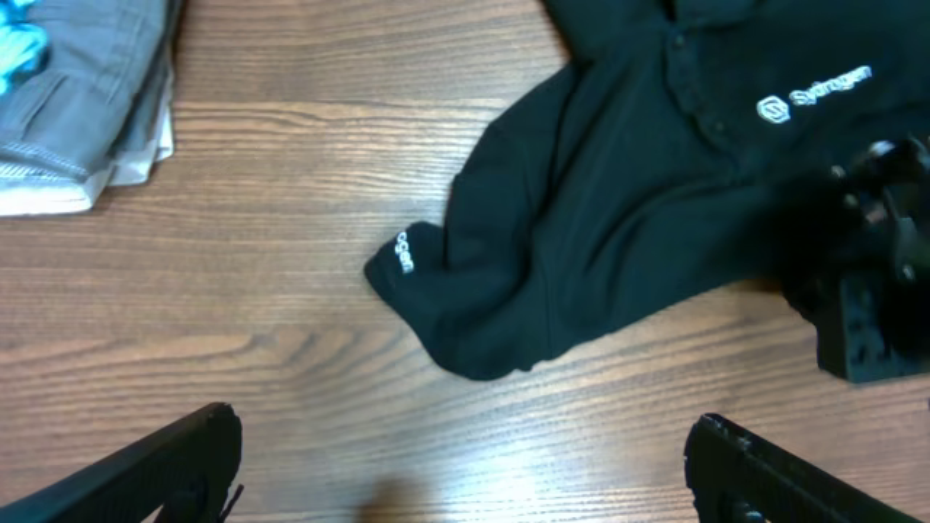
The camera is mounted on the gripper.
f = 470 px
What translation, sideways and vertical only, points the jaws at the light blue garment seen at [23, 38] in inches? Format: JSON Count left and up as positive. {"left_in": 9.2, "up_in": 2.7}
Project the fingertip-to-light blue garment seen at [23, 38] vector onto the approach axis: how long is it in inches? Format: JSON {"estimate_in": 8.0}
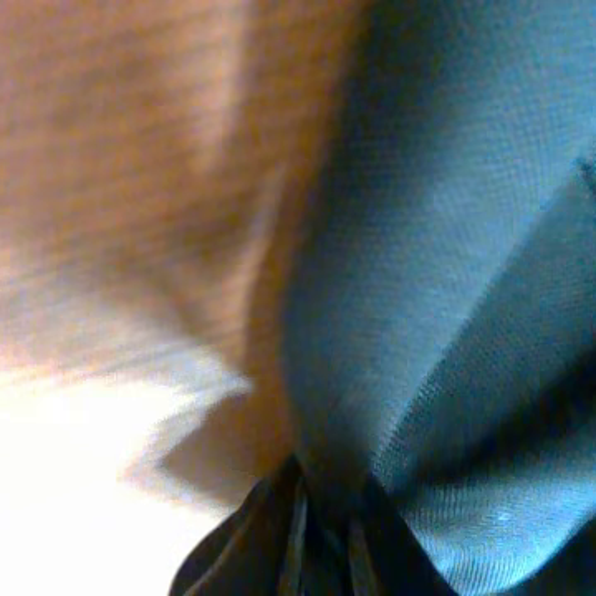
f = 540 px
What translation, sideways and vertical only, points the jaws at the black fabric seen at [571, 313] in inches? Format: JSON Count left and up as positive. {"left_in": -1.8, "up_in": 1.0}
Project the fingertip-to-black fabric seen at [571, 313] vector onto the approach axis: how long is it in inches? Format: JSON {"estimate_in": 0.7}
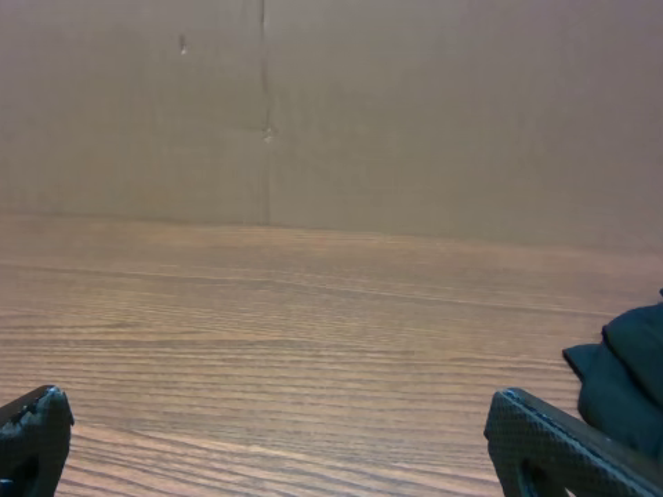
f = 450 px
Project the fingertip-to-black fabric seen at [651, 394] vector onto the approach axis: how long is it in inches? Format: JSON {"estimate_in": 6.8}
